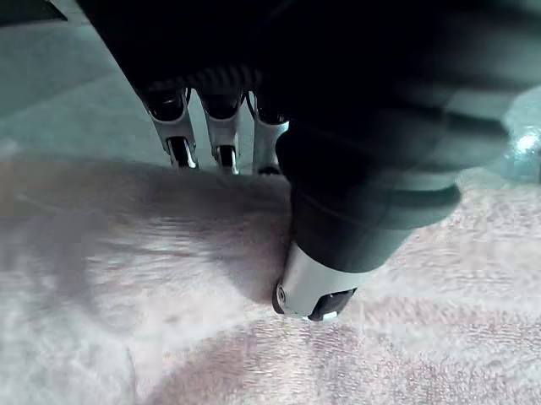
(1) distance camera the spot at pixel [184, 366]
In cm, please. Tell me briefly.
Solution: Around 12.6 centimetres.
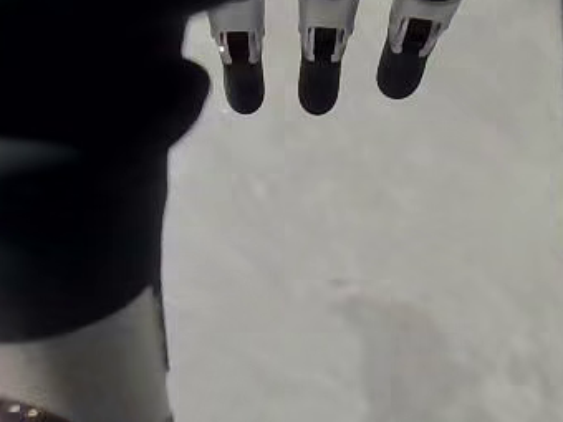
(2) distance camera the spot at pixel [279, 398]
In cm, please. Tell me briefly.
Solution: Around 38.7 centimetres.
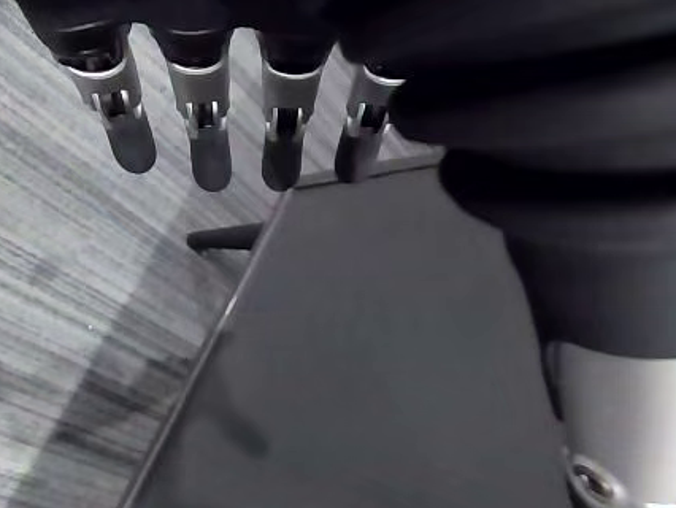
(3) distance camera the spot at pixel [84, 445]
In cm, please. Tell me briefly.
Solution: Around 65.0 centimetres.
